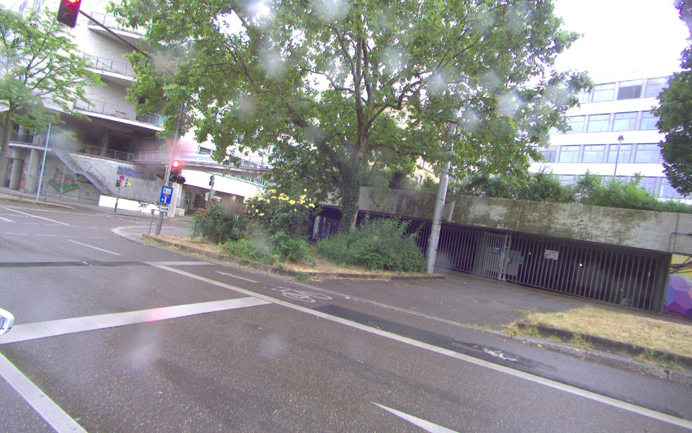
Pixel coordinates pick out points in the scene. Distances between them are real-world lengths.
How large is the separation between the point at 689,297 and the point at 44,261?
2010 centimetres

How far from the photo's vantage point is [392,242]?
13367mm

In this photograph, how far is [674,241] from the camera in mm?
13824

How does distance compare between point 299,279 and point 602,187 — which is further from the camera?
point 602,187

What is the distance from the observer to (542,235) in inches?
656

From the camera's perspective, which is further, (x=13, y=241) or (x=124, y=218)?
(x=124, y=218)

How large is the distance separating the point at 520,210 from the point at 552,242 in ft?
14.8

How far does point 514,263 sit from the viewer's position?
60.3 feet

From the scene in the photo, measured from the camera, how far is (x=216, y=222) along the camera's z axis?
44.8ft

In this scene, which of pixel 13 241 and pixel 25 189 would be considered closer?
pixel 13 241

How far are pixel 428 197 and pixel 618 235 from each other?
29.8 feet

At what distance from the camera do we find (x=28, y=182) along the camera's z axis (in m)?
36.7

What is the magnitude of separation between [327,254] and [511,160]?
7173mm

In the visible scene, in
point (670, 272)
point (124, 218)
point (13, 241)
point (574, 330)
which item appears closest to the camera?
point (574, 330)

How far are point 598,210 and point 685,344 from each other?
415 inches

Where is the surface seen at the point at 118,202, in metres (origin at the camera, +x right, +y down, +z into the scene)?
(-22.80, -2.22, 35.36)

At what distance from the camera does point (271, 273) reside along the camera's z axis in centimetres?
973

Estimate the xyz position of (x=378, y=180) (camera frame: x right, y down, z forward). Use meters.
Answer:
(1.86, -2.59, 21.19)

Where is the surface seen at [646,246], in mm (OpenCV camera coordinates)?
(12010, 790, 14279)

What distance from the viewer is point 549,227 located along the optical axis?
1656cm

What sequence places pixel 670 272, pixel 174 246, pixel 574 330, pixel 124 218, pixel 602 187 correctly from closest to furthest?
pixel 574 330, pixel 174 246, pixel 670 272, pixel 602 187, pixel 124 218

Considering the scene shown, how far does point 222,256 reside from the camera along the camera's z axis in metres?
11.1

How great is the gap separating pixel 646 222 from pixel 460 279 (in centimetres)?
765
